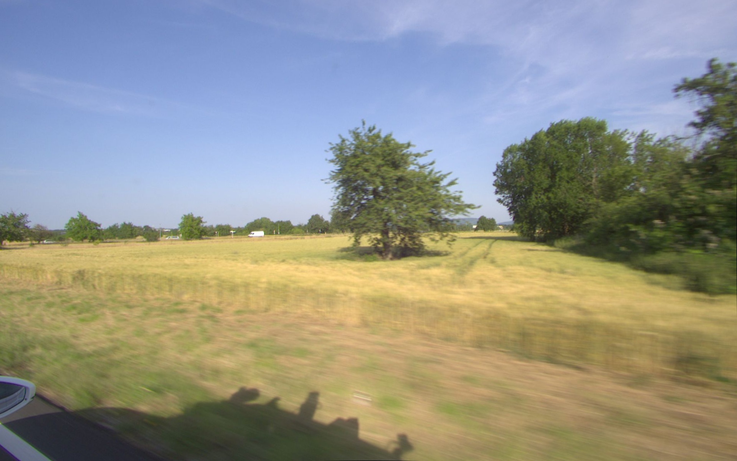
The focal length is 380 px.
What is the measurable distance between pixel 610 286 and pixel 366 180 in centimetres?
1447

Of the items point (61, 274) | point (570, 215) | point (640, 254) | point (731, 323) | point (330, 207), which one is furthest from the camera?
point (570, 215)

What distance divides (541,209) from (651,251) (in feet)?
115

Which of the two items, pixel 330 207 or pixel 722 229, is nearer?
pixel 722 229

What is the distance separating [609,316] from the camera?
19.3 ft

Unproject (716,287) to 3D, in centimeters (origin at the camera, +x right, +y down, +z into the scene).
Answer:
(856, 117, 927)

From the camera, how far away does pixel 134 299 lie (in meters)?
9.84

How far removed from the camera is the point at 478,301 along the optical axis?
677 centimetres

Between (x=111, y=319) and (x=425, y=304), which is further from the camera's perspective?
(x=111, y=319)

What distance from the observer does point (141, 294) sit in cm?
1059

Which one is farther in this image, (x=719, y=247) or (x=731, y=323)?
(x=719, y=247)

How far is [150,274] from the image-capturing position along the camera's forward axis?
11175 millimetres

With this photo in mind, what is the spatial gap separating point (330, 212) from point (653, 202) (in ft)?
65.4

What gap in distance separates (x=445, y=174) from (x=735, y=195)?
15.5m

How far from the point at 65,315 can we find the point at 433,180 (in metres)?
21.0

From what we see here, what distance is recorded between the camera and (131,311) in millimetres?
7753

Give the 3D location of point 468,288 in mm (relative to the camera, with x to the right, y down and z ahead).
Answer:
(2342, 1149, 8881)

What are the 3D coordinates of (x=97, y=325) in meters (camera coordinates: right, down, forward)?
(-4.61, 1.44, 6.39)

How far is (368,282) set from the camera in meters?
9.53

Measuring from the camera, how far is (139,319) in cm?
678

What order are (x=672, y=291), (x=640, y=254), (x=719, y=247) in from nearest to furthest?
(x=672, y=291) < (x=719, y=247) < (x=640, y=254)

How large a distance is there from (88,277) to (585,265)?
18948 mm

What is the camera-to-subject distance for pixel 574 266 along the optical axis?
14.9 metres
